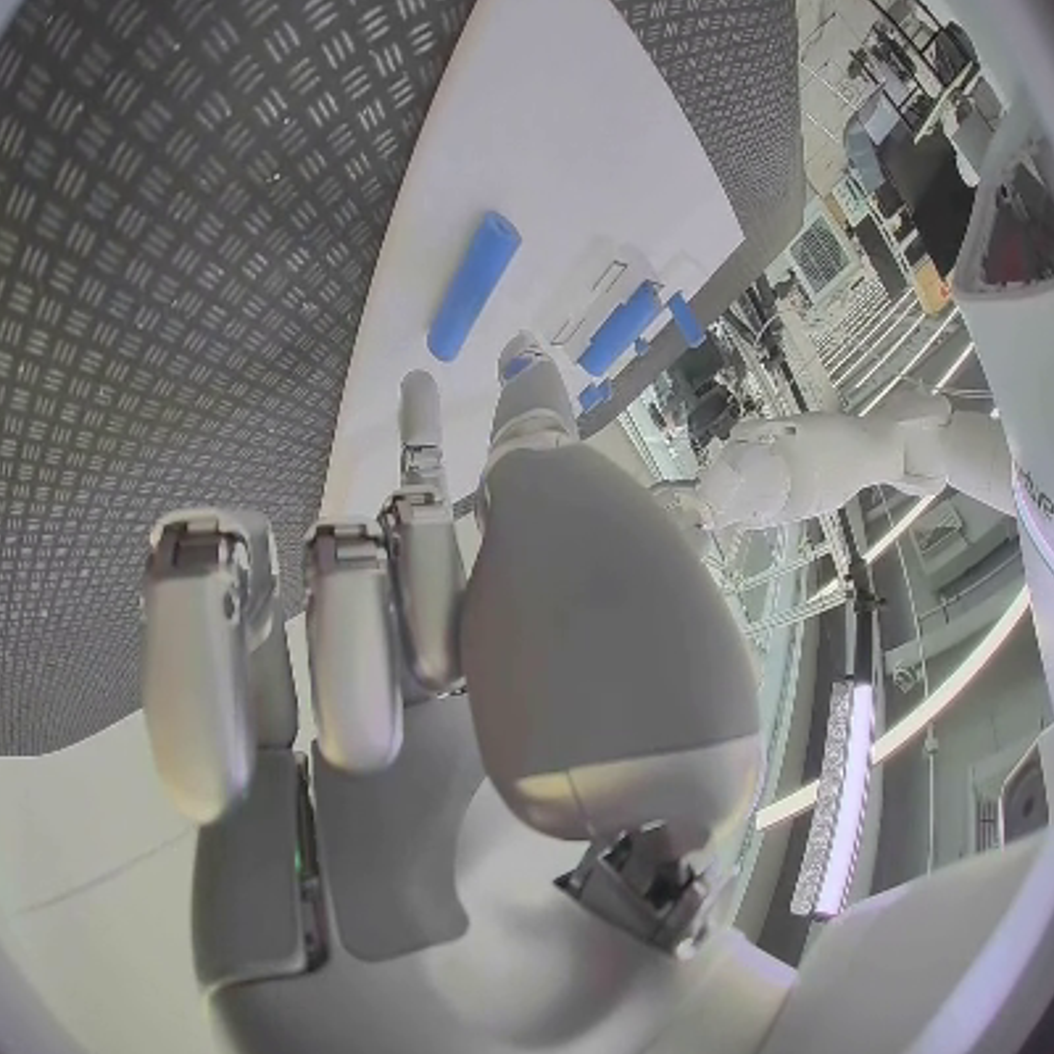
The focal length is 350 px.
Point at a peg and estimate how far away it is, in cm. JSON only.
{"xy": [472, 288], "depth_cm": 11.5}
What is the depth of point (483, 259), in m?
0.108
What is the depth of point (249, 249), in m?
0.072
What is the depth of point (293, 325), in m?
0.102
